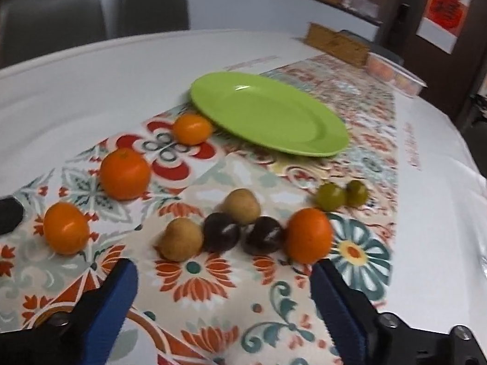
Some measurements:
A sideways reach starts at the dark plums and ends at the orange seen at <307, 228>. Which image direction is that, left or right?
Right
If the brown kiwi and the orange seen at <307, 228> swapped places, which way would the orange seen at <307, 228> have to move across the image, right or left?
Left
